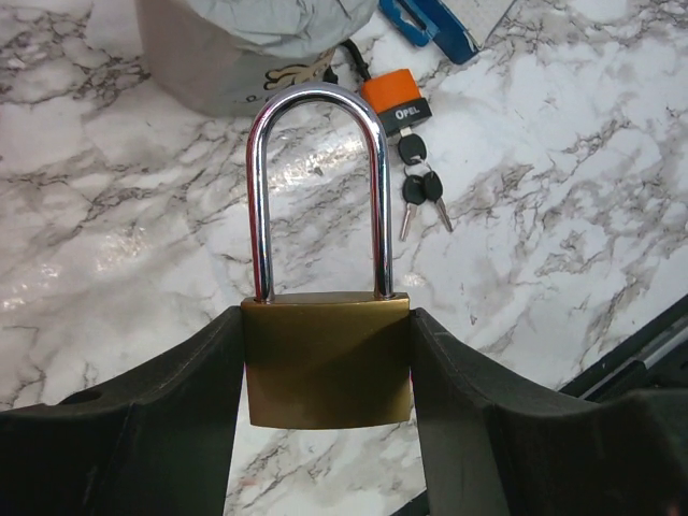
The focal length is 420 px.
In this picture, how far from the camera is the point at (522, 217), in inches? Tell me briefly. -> The point at (522, 217) lies at roughly 15.1 inches from the camera.
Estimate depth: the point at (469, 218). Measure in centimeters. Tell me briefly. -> The point at (469, 218) appears at a camera distance of 36.3 centimeters.
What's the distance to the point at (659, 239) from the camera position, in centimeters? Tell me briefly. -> The point at (659, 239) lies at roughly 45.2 centimeters from the camera.
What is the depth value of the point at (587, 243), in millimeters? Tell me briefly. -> The point at (587, 243) sits 413 millimeters from the camera.
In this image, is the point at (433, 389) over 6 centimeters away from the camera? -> Yes
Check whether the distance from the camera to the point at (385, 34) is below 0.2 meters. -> No
